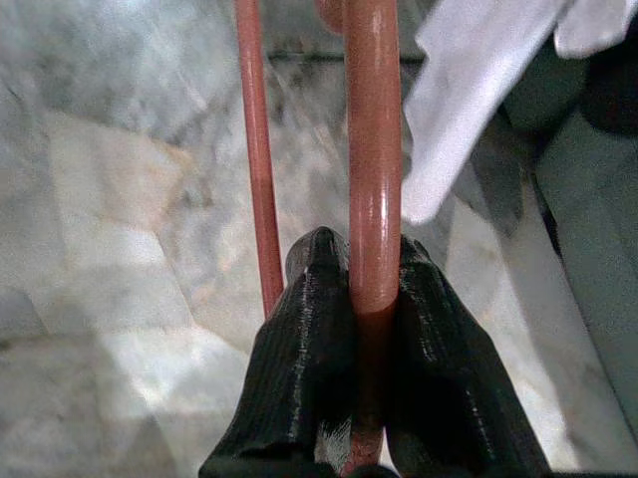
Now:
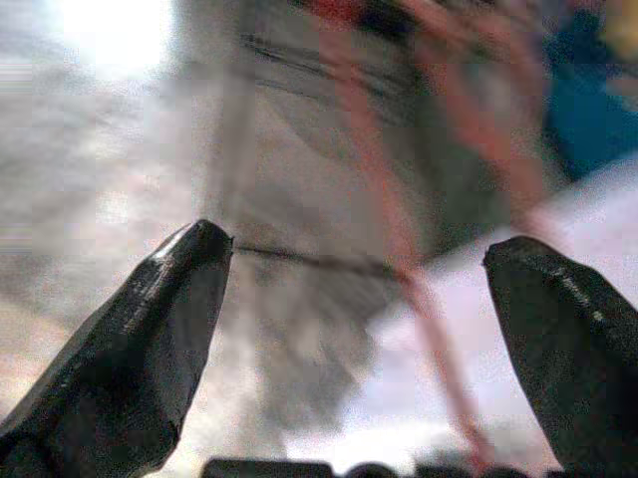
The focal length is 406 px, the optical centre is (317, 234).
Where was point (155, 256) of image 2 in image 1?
on the gripper
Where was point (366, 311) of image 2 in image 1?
hidden
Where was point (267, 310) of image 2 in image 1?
[300, 136]
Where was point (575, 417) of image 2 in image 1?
on the gripper
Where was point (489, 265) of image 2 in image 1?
on the gripper
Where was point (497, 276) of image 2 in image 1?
on the gripper
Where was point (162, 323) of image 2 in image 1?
on the gripper
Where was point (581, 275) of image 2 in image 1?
on the gripper
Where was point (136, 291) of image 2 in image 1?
on the gripper
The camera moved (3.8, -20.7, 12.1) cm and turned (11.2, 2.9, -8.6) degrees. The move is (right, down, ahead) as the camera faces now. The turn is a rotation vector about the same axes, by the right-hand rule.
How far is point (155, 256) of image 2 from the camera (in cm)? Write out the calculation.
In image 1: it moves with the camera, so can't triangulate
Depth ≈ 7.6 cm
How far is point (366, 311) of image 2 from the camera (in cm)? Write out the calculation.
In image 1: hidden, so can't triangulate
Depth ≈ 90.4 cm
